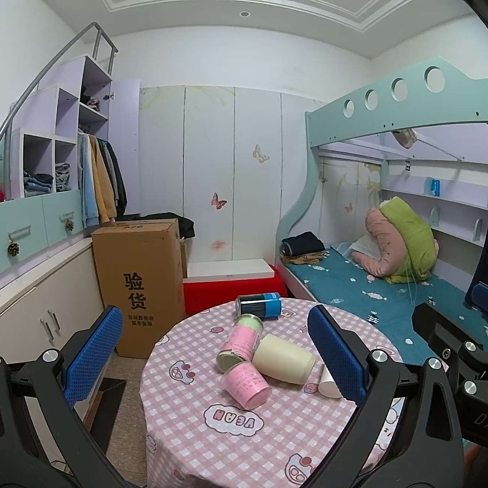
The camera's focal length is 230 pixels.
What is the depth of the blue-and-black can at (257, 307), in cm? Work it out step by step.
True size ≈ 11.6 cm
Endpoints: (235, 309), (281, 305)
Size in pixels = √((281 − 235)² + (309 − 305)²) = 46 px
Depth = focal length × true size / size in pixels = 230 × 11.6 / 46 = 58.0 cm
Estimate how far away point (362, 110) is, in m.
0.94
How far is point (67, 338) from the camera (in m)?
0.78
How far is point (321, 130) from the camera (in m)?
1.45
